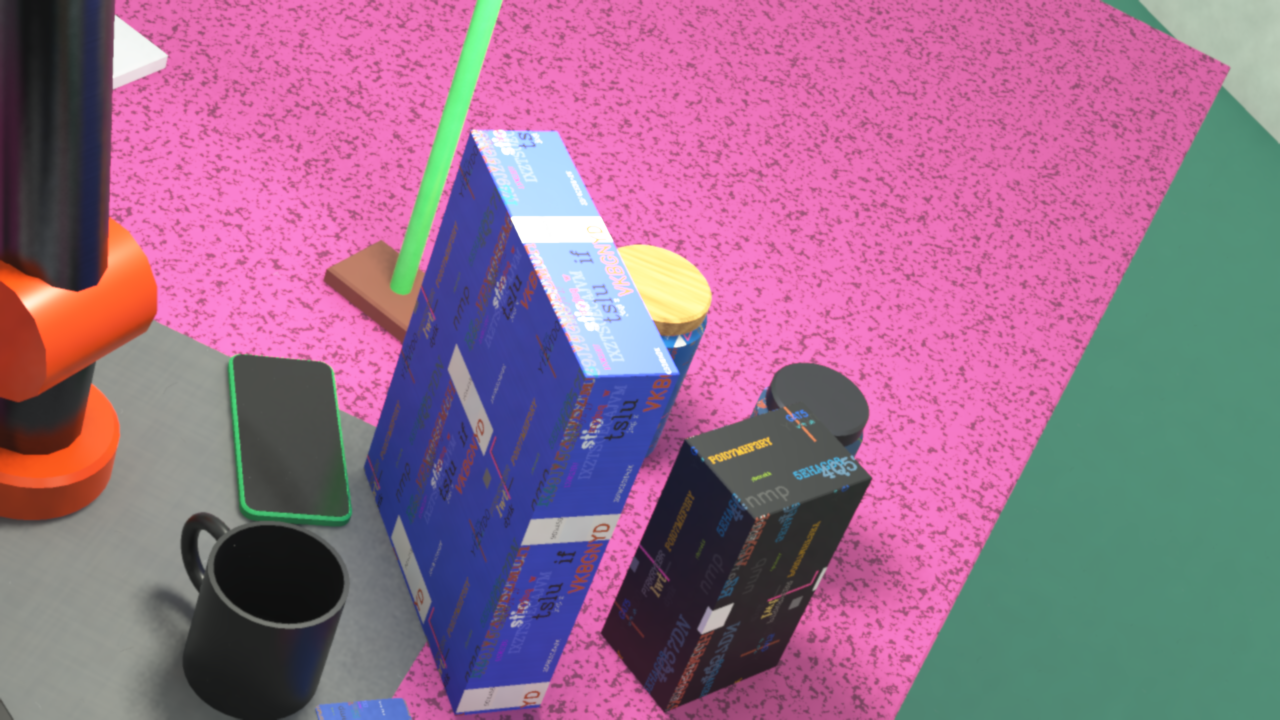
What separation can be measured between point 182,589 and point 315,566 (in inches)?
3.63

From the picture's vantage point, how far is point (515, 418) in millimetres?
1286

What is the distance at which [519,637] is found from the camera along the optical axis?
134.3 centimetres

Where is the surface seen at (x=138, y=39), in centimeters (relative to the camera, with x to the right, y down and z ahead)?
(-36.4, -23.2, 173.6)

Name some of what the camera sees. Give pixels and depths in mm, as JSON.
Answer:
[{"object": "phone", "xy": [288, 441], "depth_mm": 1488}]

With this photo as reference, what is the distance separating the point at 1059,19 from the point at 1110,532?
0.888 m

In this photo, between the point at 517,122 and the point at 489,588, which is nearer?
the point at 489,588

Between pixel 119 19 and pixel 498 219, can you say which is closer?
pixel 498 219

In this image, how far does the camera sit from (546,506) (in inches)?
49.91

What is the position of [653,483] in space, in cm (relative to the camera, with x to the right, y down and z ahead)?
(0.9, 8.1, 157.2)

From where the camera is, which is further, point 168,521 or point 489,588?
point 168,521

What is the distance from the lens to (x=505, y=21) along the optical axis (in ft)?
6.314

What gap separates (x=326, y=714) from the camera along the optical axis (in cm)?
134.8

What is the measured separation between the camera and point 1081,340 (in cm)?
183.7

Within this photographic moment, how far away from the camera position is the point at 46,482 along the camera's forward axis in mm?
1369

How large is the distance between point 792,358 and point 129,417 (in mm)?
488

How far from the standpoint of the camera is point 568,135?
1.834 meters

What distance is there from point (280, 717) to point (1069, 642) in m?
1.560
